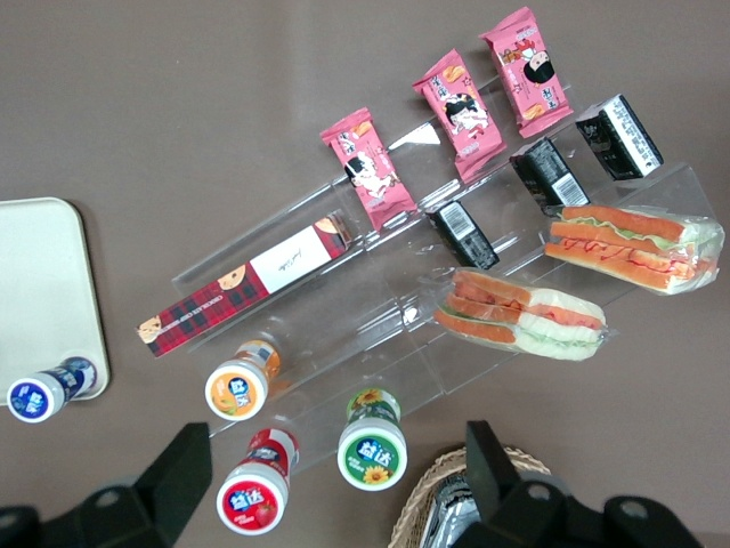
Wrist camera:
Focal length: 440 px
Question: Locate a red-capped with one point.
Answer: (252,500)

